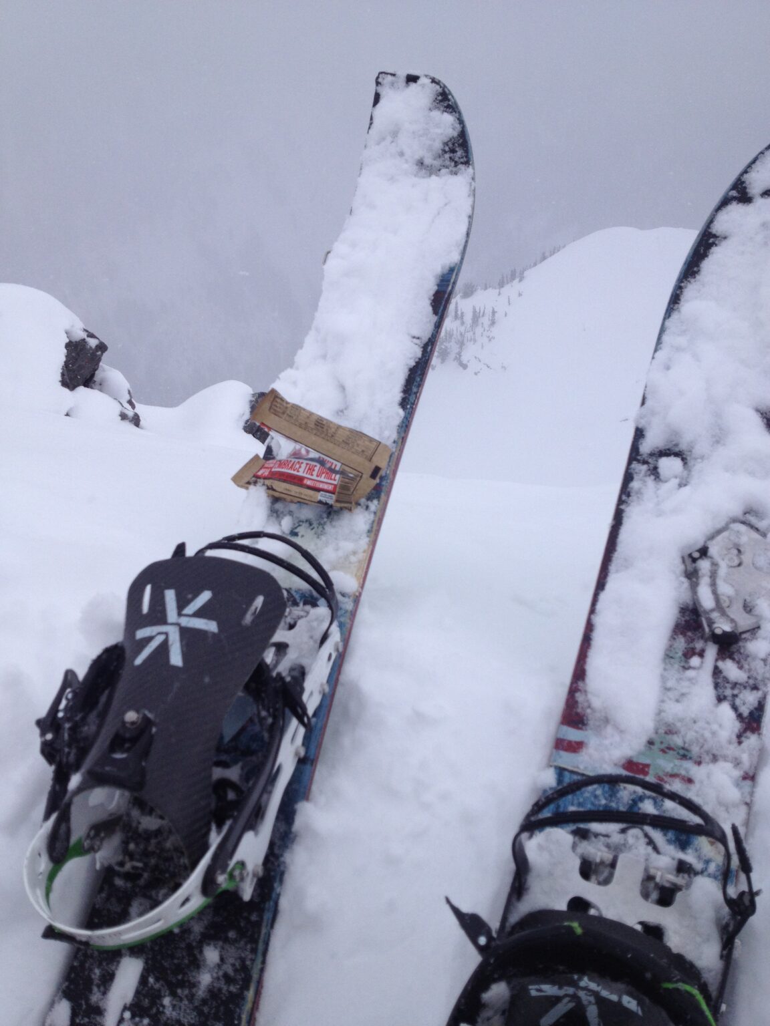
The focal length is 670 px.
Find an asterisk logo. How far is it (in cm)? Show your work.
Location: (174, 627)
Edge pixels: (134, 664), (212, 593)
Apparent size = sqrt((212 - 134)^2 + (664 - 593)^2) = 105 px
Real size ≈ 6.5 cm
Distance from the camera = focal length * real size / apparent size = 670 * 6.5 / 105 = 41.5 cm
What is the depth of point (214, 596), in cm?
43.3
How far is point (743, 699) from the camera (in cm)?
52.7
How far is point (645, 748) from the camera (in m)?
0.513
